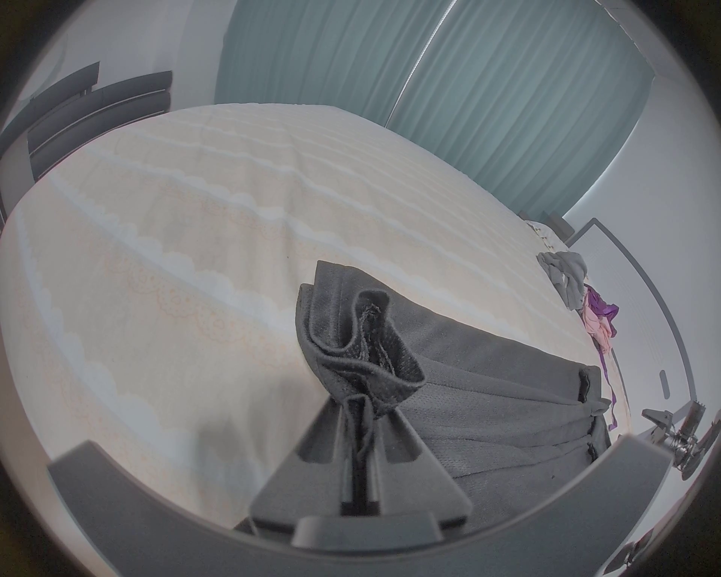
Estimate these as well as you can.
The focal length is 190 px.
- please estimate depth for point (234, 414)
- Approximately 2.6 inches.
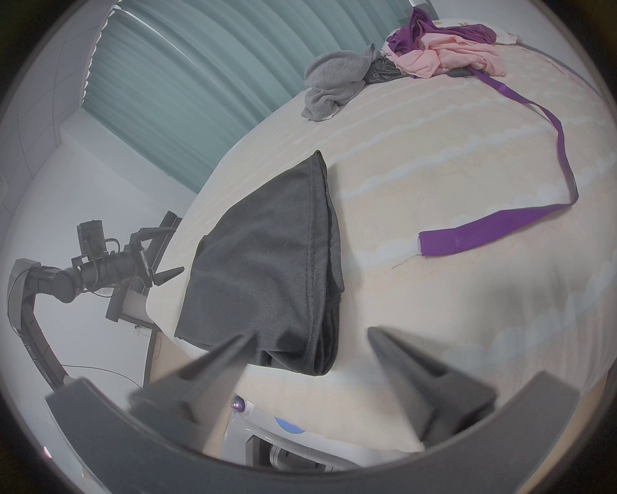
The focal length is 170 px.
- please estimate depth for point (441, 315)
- Approximately 2.9 inches.
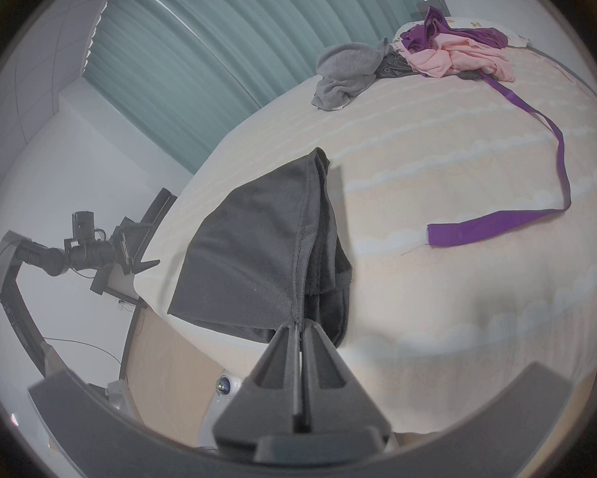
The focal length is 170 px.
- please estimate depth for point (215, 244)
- Approximately 9.0 inches.
